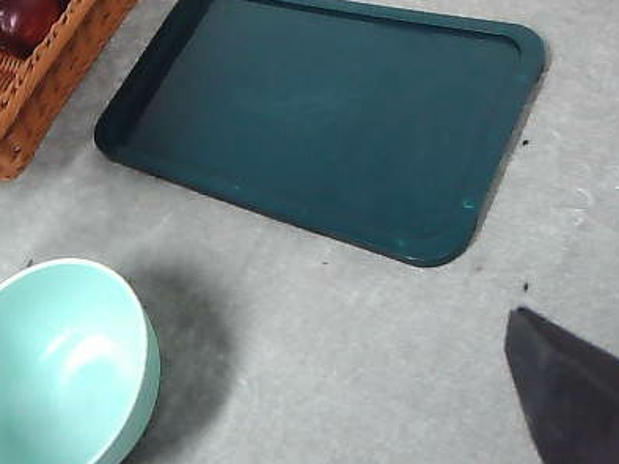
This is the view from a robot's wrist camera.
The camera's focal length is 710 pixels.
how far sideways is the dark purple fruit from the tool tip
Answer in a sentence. The side offset from the fingertips to the dark purple fruit works out to 16.5 cm left.
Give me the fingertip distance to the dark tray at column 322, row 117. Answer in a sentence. Measured from the fingertips, the dark tray is 33.1 cm away.
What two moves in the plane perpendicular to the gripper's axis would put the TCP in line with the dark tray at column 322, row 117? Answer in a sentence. To line the gripper up with the dark tray at column 322, row 117 in its own frame, it should move 4.7 cm right and 6.3 cm down.
